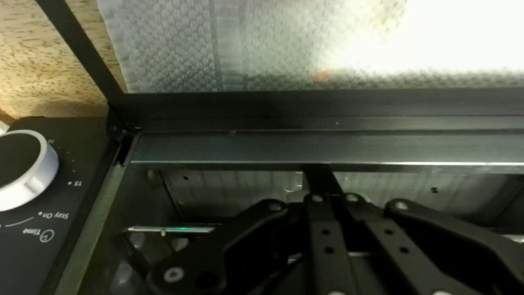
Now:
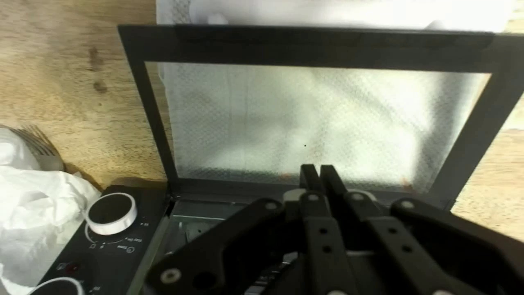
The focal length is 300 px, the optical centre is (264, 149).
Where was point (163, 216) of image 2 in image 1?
[112, 165]
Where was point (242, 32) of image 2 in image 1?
out of view
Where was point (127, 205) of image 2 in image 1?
[31, 153]
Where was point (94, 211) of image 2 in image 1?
out of view
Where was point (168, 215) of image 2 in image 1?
[120, 162]
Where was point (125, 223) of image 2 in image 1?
[30, 188]
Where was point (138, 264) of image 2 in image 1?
[64, 262]
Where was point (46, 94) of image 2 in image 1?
out of view
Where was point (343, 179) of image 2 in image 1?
[432, 74]
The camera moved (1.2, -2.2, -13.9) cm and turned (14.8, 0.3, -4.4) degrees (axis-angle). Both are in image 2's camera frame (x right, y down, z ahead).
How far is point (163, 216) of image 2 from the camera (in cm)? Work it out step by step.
Match in image 1: (112, 165)
Lens distortion: small
Corrected for the turn = (112, 165) rotated by (-14.8, -0.3, 4.4) degrees = (99, 233)
Disparity in x = 99 - 163 = -64 px
Pixels from centre = 99 - 264 = -165 px
Depth = (focal length × move right - pixels from centre × move ahead) / disparity = (300 × 1.2 - (-165) × (-13.9)) / (-64) = (360 - 2293.5) / (-64) = -1933.5 / (-64) = 30.2 cm
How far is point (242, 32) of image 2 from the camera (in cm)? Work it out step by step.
Match in image 1: out of view, so can't triangulate
Depth ≈ 19.8 cm
